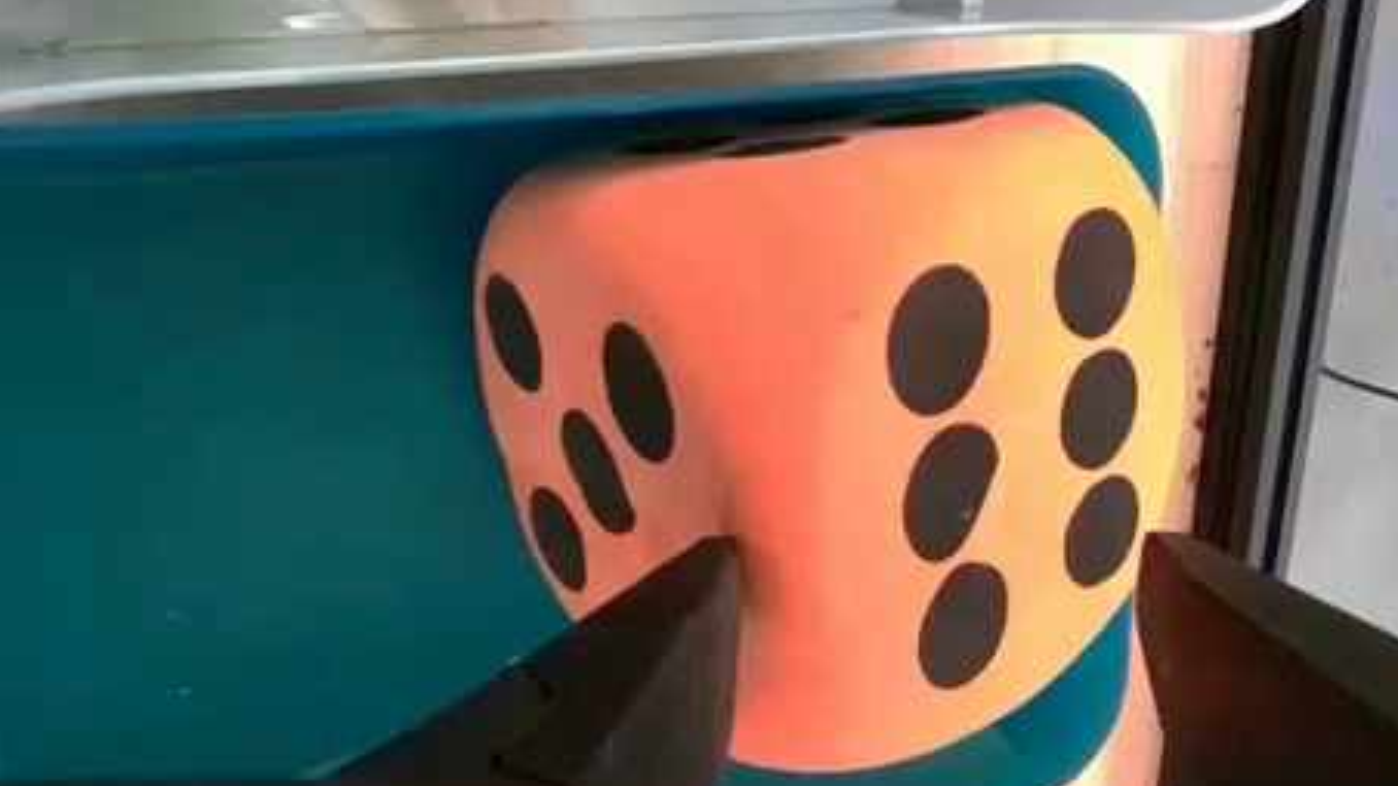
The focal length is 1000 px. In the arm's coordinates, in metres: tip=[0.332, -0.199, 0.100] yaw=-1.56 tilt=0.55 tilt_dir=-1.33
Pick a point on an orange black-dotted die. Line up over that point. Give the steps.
Orange black-dotted die: pixel (836, 428)
Where the gripper would land: (936, 571)
Gap right in the picture ≈ -0.012 m
Gap up in the picture ≈ 0.018 m
Picture right, in the arm's axes = (cos(yaw), sin(yaw)) = (cos(-1.56), sin(-1.56)) = (0.011, -1.000)
Picture up, in the arm's axes = (-sin(yaw), cos(yaw)) = (1.000, 0.011)
Move = gap right × picture right + gap up × picture up = -0.012 × (0.011, -1.000) + 0.018 × (1.000, 0.011) = (0.018, 0.012) m
New position = tip + move = (0.332, -0.199) + (0.018, 0.012) = (0.350, -0.187) m
Length of the move = √(0.018² + 0.012²) = 0.022 m
Lined up before moving (within 0.02 m)? 0.022 ≥ 0.02, so no
